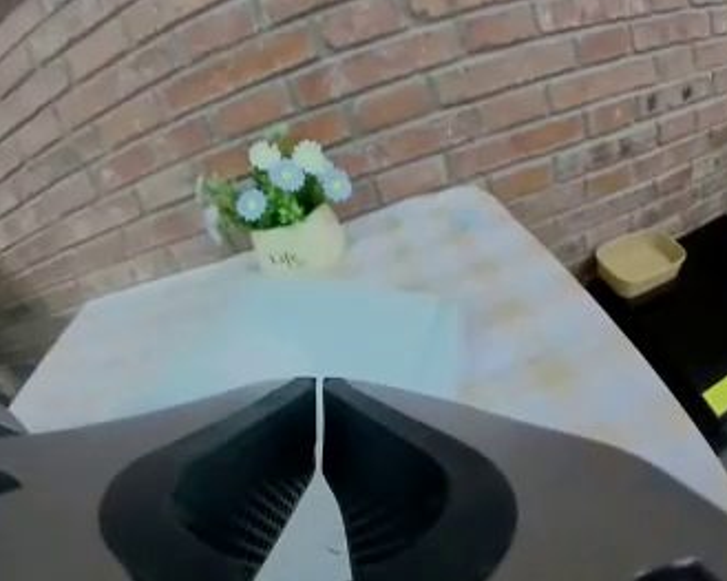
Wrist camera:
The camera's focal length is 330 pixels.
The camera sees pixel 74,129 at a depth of 37 cm.
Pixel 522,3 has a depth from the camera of 34 cm.
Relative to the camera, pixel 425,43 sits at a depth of 36 cm.
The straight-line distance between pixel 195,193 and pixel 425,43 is 41 cm.
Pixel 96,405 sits 36 cm from the camera.
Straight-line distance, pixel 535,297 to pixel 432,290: 11 cm.
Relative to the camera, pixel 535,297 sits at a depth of 31 cm.
